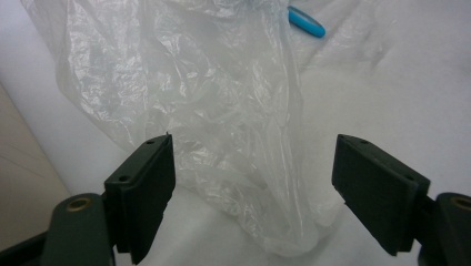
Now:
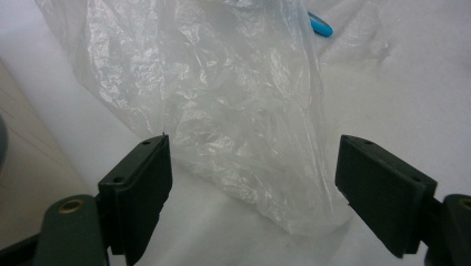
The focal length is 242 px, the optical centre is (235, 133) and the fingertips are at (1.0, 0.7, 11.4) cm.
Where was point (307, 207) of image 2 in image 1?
[283, 224]
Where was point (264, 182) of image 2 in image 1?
[245, 194]
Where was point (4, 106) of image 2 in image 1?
out of view
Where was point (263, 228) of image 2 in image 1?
[245, 240]
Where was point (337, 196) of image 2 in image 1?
[309, 218]
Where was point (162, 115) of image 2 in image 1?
[145, 126]
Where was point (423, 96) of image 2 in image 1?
[416, 103]
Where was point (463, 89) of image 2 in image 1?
[459, 94]
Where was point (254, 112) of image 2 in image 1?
[235, 126]
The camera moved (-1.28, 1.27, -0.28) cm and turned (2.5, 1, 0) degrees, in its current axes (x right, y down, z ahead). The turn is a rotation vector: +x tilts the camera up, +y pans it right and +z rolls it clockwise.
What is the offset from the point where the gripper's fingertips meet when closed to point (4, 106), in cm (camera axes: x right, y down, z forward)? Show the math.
Same point in image 1: out of view, so can't triangulate
Depth: about 12.4 cm
Right of the camera = (x - centre x) * depth / focal length = (4 - 235) * 12.4 / 242 = -11.8 cm
Down from the camera = (y - centre y) * depth / focal length = (106 - 133) * 12.4 / 242 = -1.4 cm
Offset = (right, down, depth) - fingertips = (-11.8, -1.4, 12.4) - (1.0, 0.7, 11.4) = (-12.8, -2.1, 1.0) cm
Would closing now pinch that exact spot? no
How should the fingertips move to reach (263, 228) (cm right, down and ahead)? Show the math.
Same point in image 1: (245, 240)
Lens distortion: small
With the camera's turn undone = (245, 240) rotated by (-2.5, -1, 0) degrees = (241, 253)
Parallax in y = 253 - 228 = 25 px
Pixels from centre = 253 - 133 = 120 px
Depth = (focal length * move down - pixels from centre * move ahead) / parallax = (242 * 1.27 - 120 * (-0.28)) / 25 = (307.34 - (-33.6)) / 25 = 340.94 / 25 = 13.6 cm
Right of the camera = (x - centre x) * depth / focal length = (263 - 235) * 13.6 / 242 = 1.6 cm
Down from the camera = (y - centre y) * depth / focal length = (228 - 133) * 13.6 / 242 = 5.3 cm
Offset = (right, down, depth) - fingertips = (1.6, 5.3, 13.6) - (1.0, 0.7, 11.4) = (0.6, 4.6, 2.2) cm
Would closing now pinch that exact spot? no
